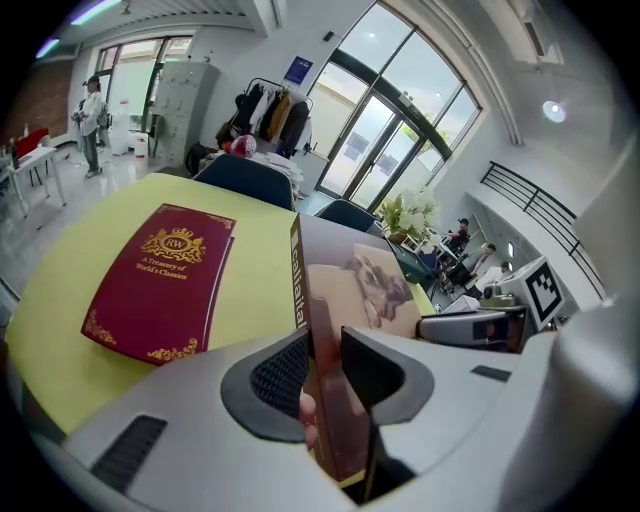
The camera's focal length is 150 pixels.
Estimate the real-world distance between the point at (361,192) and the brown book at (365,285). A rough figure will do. ~3.7 m
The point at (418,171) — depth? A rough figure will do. 3.1 m, roughly.
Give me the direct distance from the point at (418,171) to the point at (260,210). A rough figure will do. The distance is about 4.1 m.
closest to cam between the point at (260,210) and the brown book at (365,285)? The brown book at (365,285), I think.
